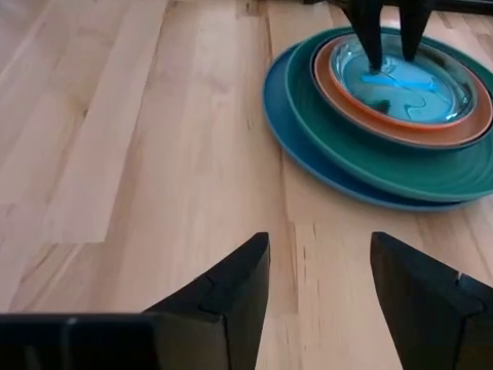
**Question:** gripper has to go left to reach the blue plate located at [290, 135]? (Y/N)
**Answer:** Y

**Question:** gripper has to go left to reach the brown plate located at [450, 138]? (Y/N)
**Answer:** N

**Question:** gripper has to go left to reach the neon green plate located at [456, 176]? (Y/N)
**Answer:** N

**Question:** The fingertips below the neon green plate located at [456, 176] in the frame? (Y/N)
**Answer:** Y

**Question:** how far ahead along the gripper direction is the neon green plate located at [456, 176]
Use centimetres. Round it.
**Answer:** 19

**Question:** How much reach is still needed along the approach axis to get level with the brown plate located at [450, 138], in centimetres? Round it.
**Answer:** 20

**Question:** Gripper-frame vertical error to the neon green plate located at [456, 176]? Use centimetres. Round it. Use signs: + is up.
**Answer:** -4

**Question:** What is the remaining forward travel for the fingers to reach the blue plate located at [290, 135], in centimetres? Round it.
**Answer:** 20

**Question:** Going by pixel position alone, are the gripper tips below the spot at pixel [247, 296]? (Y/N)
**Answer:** N

